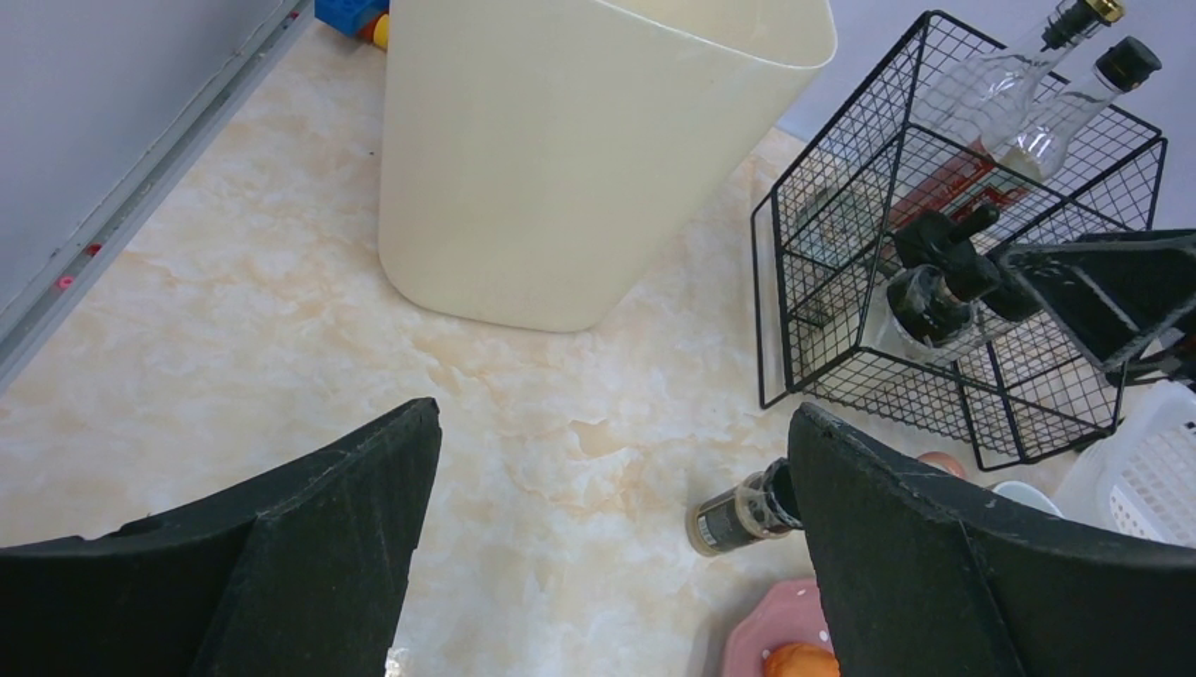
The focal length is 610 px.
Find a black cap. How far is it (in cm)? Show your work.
Position in the image: (1127, 64)
Opposite edges: (1113, 48), (1145, 81)
Size in the image = sqrt((1145 - 1113)^2 + (81 - 48)^2) = 46 px
Actual size ≈ 3.1 cm
Depth = focal length * actual size / size in the image = 610 * 3.1 / 46 = 41.1 cm
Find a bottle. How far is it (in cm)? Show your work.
Position in the image: (973, 106)
Opposite edges: (952, 68), (1019, 126)
Size in the image = sqrt((1019 - 952)^2 + (126 - 68)^2) = 89 px
Actual size ≈ 6.4 cm
Depth = focal length * actual size / size in the image = 610 * 6.4 / 89 = 43.9 cm
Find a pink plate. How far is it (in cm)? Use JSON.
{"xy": [786, 619], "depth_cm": 41.1}
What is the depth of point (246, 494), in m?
0.089
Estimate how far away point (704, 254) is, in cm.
57.1
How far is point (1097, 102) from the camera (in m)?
0.426
